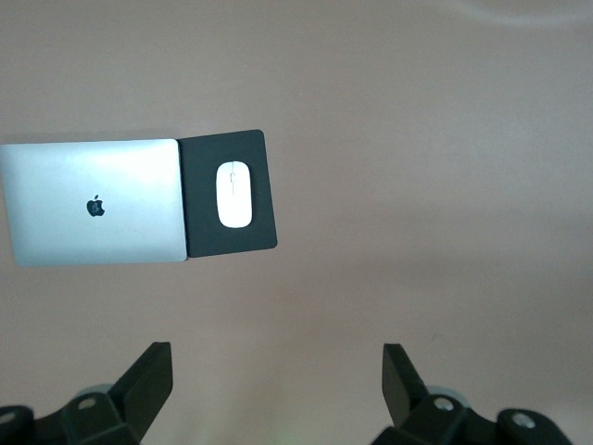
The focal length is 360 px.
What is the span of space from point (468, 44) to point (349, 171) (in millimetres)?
293

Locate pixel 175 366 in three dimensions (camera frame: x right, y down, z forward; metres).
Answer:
(-0.231, 0.262, 0.667)

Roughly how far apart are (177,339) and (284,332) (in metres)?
0.20

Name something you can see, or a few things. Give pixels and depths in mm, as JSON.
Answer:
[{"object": "white mouse", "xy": [234, 194], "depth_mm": 618}, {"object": "closed silver laptop", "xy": [94, 202], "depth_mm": 612}]

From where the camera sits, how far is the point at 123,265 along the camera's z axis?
638mm

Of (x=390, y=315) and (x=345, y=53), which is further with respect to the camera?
(x=390, y=315)

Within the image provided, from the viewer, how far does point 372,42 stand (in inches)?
23.55

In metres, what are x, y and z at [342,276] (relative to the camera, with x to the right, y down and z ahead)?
(0.078, 0.091, 0.653)

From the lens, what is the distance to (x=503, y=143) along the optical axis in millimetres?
627

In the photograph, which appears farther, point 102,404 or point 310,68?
point 310,68

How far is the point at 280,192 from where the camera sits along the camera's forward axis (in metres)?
0.63

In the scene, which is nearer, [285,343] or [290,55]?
[290,55]

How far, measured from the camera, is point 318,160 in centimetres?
62.3

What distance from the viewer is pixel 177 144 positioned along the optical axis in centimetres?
60.1

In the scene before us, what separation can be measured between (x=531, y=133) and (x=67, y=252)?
2.763 feet

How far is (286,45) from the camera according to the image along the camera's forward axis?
0.59 meters

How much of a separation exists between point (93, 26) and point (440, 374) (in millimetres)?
868

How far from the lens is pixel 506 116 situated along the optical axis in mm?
621
